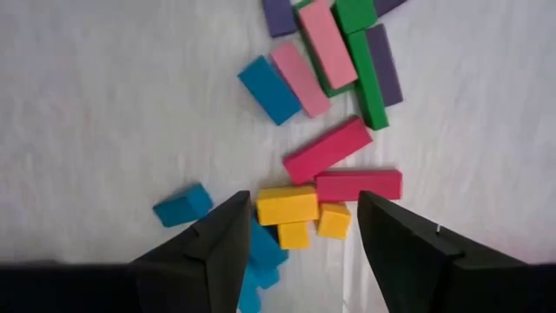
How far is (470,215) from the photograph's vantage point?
318 mm

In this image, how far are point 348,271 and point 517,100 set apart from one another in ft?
0.85

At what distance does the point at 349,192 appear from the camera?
295 millimetres

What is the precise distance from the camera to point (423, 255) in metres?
0.07

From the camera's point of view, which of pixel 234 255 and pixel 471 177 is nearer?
pixel 234 255

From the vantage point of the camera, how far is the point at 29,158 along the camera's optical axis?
30.3 centimetres

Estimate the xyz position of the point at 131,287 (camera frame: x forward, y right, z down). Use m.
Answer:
(0.034, -0.018, 0.016)

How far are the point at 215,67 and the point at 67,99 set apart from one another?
0.518 ft

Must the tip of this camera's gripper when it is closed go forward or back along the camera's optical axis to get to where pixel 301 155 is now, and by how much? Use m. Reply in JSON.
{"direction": "forward", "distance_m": 0.176}

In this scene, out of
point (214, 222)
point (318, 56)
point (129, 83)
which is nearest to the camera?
point (214, 222)

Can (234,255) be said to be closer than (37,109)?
Yes

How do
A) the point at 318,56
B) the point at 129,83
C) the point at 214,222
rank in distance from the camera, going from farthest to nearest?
the point at 129,83
the point at 318,56
the point at 214,222

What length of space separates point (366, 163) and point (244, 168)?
5.18 inches

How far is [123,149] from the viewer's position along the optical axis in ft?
0.99

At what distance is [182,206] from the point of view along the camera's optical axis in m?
0.30

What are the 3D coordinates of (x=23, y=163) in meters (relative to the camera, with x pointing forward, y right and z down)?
(0.304, -0.279, 0.007)

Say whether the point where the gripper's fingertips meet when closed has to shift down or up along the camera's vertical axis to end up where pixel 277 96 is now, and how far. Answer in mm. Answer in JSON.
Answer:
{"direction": "up", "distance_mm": 75}

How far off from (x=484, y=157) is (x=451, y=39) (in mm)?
131

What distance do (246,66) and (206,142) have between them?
0.09m

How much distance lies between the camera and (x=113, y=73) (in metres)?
0.28

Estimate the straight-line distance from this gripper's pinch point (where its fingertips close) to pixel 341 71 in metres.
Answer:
0.18

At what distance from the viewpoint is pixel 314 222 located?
317mm

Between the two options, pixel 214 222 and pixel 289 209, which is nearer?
pixel 214 222

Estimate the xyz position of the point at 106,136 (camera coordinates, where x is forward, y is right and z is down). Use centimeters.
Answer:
(29.7, -18.3, -2.2)

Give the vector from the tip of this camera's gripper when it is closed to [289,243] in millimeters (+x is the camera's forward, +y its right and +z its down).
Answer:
(184, 1, 72)

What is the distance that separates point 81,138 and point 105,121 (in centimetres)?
3.4

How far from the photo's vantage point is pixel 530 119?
0.955ft
